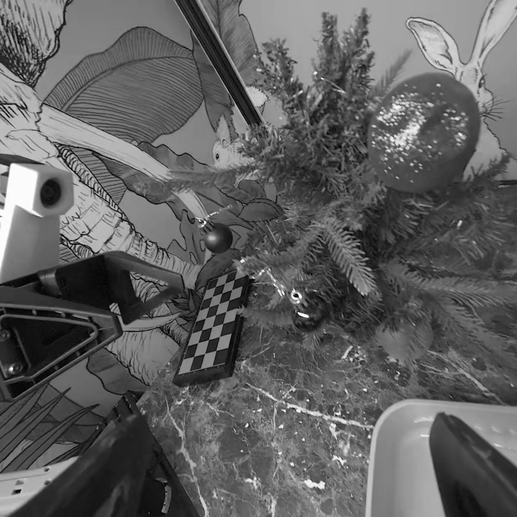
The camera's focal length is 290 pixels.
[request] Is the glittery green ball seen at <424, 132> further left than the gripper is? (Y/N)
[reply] N
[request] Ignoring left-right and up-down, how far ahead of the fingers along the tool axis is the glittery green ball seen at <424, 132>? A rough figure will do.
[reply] 0.09 m
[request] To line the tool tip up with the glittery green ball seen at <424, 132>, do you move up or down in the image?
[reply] up
